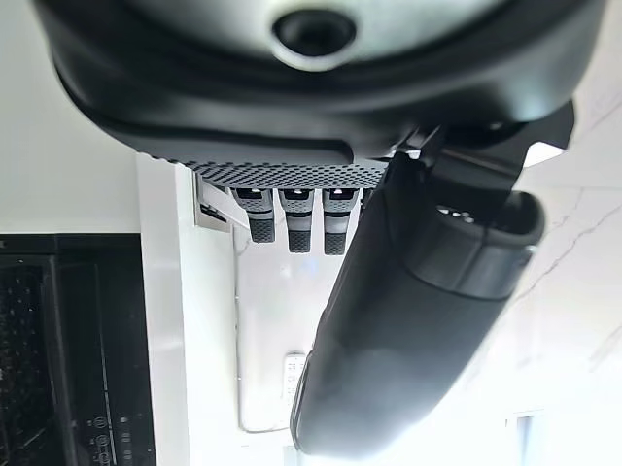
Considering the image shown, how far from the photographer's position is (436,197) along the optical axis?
0.062 metres

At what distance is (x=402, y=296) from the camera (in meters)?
0.069

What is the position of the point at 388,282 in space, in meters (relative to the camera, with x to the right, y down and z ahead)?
(0.015, 0.009, 0.069)

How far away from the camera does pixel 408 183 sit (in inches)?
2.59

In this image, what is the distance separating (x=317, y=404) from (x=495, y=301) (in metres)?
0.059

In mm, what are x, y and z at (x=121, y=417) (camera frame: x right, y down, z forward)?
(-269, 228, 386)

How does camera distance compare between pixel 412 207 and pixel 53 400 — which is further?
pixel 53 400

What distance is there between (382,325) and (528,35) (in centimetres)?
6.2

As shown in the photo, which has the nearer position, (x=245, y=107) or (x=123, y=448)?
(x=245, y=107)

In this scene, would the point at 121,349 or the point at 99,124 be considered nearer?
the point at 99,124

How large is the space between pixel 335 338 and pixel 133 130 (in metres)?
0.069

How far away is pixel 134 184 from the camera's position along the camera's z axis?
35.5 centimetres

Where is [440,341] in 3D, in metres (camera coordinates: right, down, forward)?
(0.028, 0.023, 0.072)

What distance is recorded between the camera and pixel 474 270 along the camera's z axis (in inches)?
2.42

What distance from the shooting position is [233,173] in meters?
0.093

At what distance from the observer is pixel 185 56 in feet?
0.165

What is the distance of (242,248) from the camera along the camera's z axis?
2.621 ft

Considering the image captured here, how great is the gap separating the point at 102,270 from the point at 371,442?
0.398 meters

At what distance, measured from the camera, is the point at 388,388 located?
0.081 meters

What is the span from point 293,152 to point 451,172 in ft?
0.116

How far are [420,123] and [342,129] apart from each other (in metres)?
0.016
